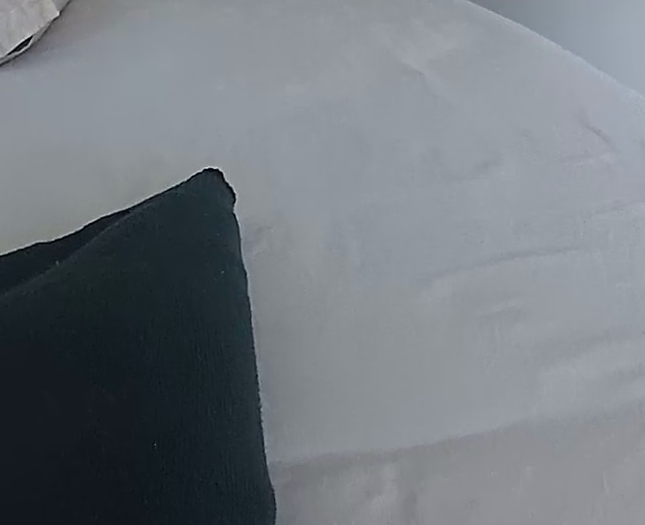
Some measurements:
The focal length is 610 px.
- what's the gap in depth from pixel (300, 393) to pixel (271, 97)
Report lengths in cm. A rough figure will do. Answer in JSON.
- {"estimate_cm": 37}
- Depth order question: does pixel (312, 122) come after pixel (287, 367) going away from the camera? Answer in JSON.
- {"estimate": true}
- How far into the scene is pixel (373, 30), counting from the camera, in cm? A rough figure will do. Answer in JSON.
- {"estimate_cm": 98}
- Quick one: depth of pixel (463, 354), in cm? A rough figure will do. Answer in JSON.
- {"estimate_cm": 37}
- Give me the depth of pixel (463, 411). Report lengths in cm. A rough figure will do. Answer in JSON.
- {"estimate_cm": 33}
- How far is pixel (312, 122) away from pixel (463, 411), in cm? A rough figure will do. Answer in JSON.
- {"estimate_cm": 40}
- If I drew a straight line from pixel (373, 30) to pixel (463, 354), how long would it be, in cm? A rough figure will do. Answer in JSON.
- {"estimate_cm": 75}
